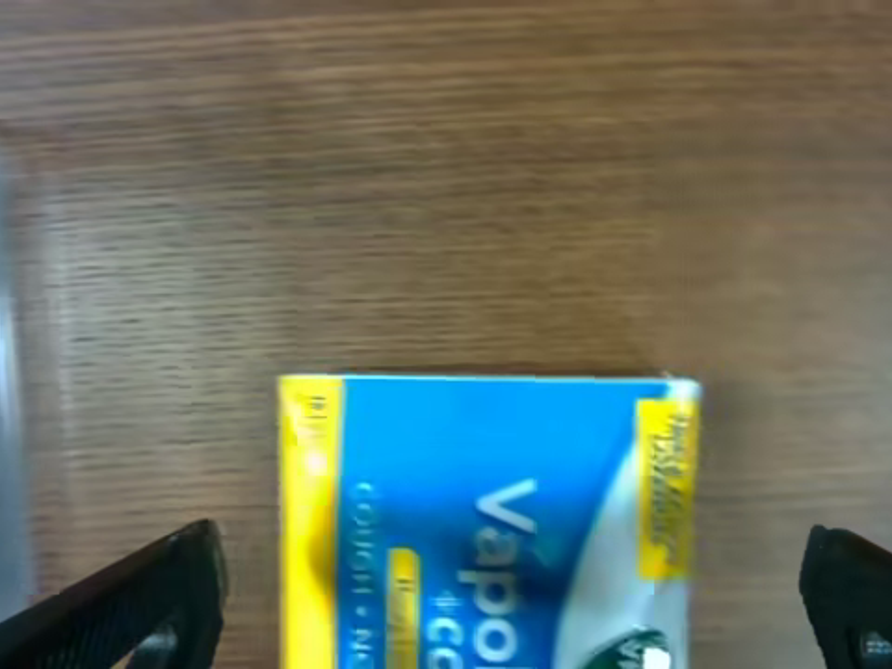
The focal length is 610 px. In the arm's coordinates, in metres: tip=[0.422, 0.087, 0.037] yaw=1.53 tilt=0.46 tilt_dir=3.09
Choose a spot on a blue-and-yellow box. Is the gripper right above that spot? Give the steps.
Blue-and-yellow box: pixel (489, 493)
Spot straight below the gripper: (528, 521)
Offset right in the image ≈ -0.007 m
Offset up in the image ≈ 0.006 m
Image right, in the arm's axes = (cos(yaw), sin(yaw)) = (cos(1.53), sin(1.53)) = (0.041, 0.999)
Image up, in the arm's axes = (-sin(yaw), cos(yaw)) = (-0.999, 0.041)
Move = offset right × image right + offset up × image up = -0.007 × (0.041, 0.999) + 0.006 × (-0.999, 0.041) = (-0.006, -0.007) m
Target = tip + move = (0.422, 0.087) + (-0.006, -0.007) = (0.416, 0.080) m
Distance to move = √((-0.006)² + (-0.007)²) = 0.009 m
Lined up (within 0.02 m)? 0.009 < 0.02, so yes
